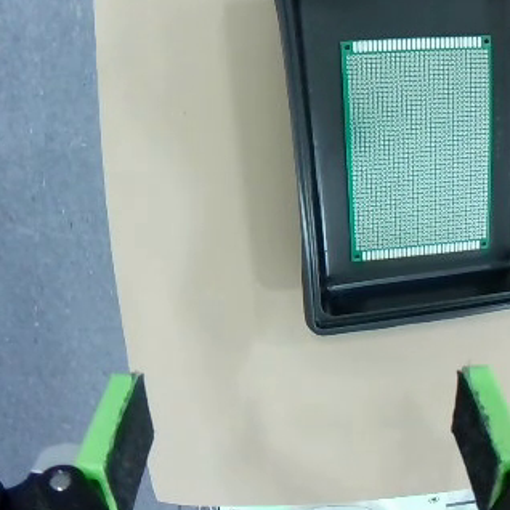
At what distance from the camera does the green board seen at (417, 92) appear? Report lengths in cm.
29.1 cm

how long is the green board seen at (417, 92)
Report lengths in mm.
118 mm

